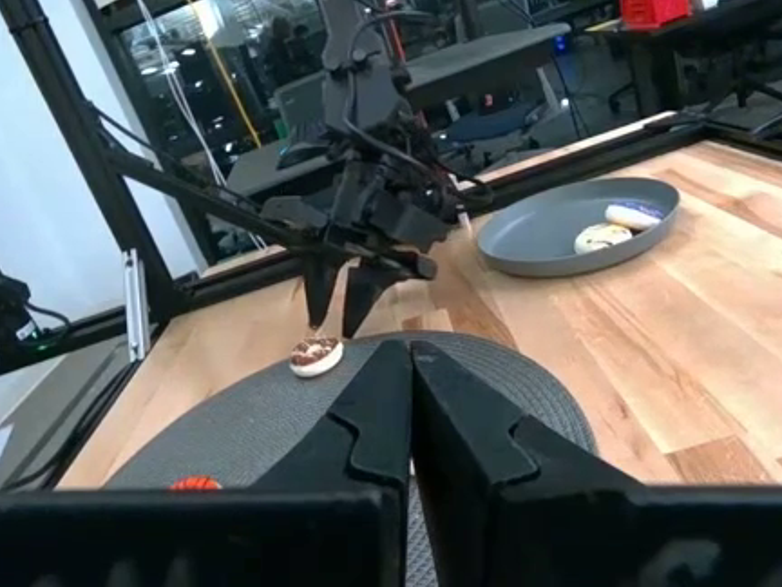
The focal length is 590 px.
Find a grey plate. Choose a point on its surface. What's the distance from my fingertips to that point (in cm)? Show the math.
Where the fingertips would meet: pixel (413, 365), depth ≈ 10.9 cm
Grey plate: pixel (525, 240), depth ≈ 60.8 cm
Forward = object depth - fingertip depth = 60.8 - 10.9 = 49.9 cm
Right of the fingertips ≈ 16.4 cm
Down from the fingertips ≈ -4.4 cm
Straight-line distance = √(forward² + right² + down²) = √(49.9² + 16.4² + (-4.4)²) = 52.7 cm
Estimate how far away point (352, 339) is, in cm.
55.0
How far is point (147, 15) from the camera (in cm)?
364.2
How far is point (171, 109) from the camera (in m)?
3.832
